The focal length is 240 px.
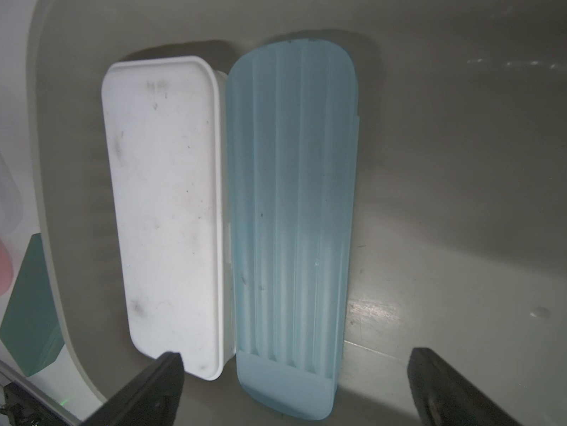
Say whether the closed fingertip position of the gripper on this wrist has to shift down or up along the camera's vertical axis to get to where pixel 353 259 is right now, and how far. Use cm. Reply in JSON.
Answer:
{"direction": "up", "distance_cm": 2.5}

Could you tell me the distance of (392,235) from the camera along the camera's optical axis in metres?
0.147

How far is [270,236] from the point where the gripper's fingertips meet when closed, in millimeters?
63

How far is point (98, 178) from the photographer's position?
0.540 ft

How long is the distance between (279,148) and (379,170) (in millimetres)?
60

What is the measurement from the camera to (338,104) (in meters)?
0.117

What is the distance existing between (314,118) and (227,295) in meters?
0.114

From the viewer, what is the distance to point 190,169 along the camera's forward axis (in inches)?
5.31

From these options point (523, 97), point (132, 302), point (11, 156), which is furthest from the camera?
point (11, 156)

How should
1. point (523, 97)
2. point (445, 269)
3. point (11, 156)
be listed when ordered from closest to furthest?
point (523, 97), point (445, 269), point (11, 156)

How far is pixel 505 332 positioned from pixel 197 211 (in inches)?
7.33

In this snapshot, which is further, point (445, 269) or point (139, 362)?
point (139, 362)

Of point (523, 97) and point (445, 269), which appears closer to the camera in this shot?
point (523, 97)

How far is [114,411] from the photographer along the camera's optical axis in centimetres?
5.8

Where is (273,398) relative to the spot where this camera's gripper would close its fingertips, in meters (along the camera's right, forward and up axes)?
(-0.007, 0.078, -0.074)

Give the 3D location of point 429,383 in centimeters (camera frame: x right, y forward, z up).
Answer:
(4.7, 7.9, -5.1)

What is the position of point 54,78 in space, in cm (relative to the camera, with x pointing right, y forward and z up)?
(-13.0, 12.8, 7.1)

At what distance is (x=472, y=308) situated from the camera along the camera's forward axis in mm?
142

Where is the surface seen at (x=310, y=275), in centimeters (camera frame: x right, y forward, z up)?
(1.5, 14.1, -3.4)

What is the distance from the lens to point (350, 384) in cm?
17.3

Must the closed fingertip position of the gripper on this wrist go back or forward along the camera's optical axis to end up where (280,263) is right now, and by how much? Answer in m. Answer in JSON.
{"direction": "forward", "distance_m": 0.050}

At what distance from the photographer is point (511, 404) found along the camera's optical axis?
145mm

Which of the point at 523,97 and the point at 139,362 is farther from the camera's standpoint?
the point at 139,362

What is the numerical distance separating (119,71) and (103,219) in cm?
9.9

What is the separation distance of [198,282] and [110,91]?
123 mm

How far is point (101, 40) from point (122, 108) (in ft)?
0.128

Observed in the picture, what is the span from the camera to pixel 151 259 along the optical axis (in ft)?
0.514
